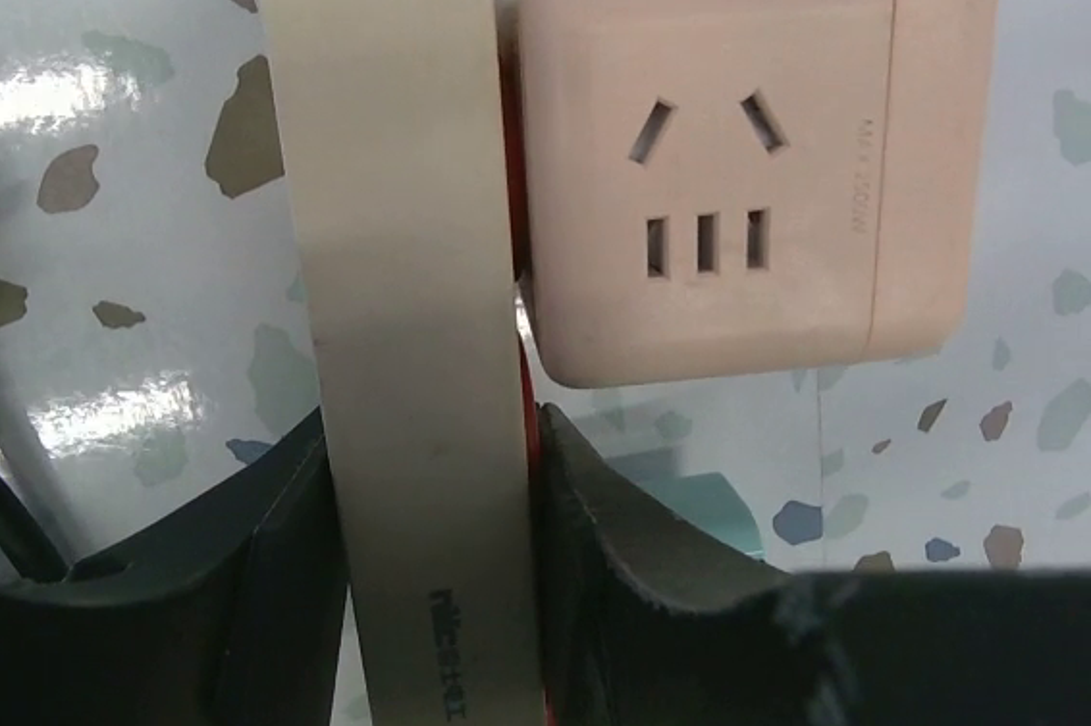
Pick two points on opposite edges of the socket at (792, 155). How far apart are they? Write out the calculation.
Actual span ~ 5.5 cm
Opposite edges: (527, 168), (979, 147)
Span in pixels = sqrt((979 - 527)**2 + (168 - 147)**2) = 452 px
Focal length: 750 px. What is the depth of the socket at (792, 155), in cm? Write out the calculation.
Distance = focal length * actual span / span in pixels = 750 * 5.5 / 452 = 9.1 cm
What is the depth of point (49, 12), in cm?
12.3
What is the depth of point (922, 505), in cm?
19.3
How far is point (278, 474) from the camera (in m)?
0.102
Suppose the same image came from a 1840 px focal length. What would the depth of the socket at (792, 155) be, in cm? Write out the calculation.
Distance = focal length * actual span / span in pixels = 1840 * 5.5 / 452 = 22.4 cm
